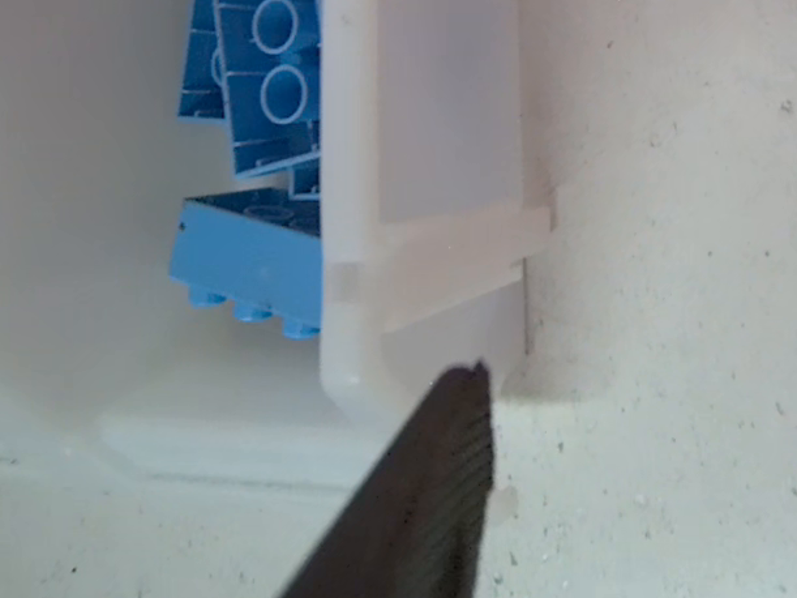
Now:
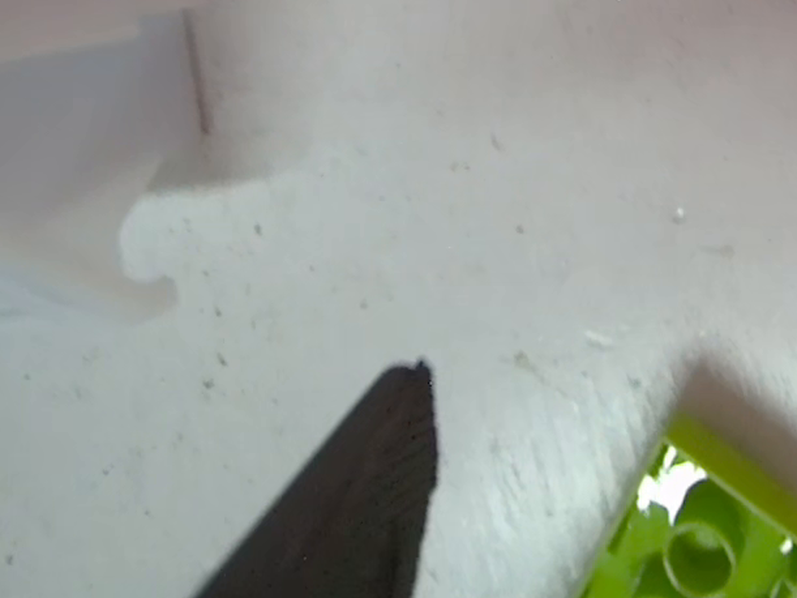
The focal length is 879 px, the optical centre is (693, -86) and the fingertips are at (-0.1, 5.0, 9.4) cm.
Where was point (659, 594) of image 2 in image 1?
out of view
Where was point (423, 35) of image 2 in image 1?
[725, 304]
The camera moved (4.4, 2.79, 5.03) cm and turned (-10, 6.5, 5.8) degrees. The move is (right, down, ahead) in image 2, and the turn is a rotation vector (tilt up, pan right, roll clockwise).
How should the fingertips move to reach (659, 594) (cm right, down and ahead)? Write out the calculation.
Match in image 1: out of view, so can't triangulate
Depth by eye ≈ 15.6 cm
Right of the camera ≈ -0.6 cm
Down from the camera ≈ 11.3 cm
From the fingertips = (right, down, depth) - fingertips = (-0.6, 11.3, 15.6) - (-0.1, 5.0, 9.4) = (-0.5, 6.3, 6.2) cm
Between the fingers? no
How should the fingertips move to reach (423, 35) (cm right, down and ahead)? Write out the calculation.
Match in image 1: (725, 304)
Lens distortion: small
Corrected for the turn = (725, 304) rotated by (10, -6.5, -5.8) degrees = (656, 132)
Disparity in x = 656 - 423 = 233 px
Pixels from centre = 656 - 693 = -37 px
Depth = (focal length × move right - pixels from centre × move ahead) / disparity = (879 × 4.4 - (-37) × 5.03) / 233 = (3867.6 - (-186.11)) / 233 = 4053.71 / 233 = 17.4 cm
Right of the camera ≈ -5.3 cm
Down from the camera ≈ 2.2 cm
From the fingertips = (right, down, depth) - fingertips = (-5.3, 2.2, 17.4) - (-0.1, 5.0, 9.4) = (-5.2, -2.8, 8.0) cm
Between the fingers? no
